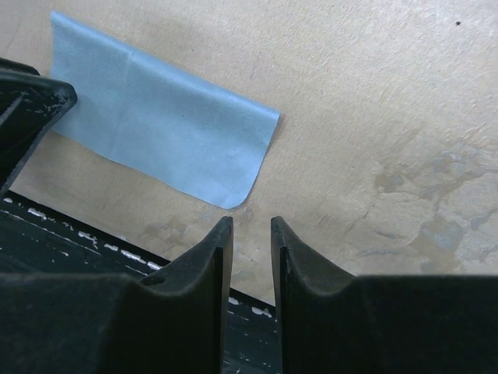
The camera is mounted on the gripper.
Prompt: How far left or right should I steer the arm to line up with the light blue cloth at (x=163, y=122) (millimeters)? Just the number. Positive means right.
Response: -53

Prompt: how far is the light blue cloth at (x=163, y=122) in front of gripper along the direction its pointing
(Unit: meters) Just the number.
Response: 0.06

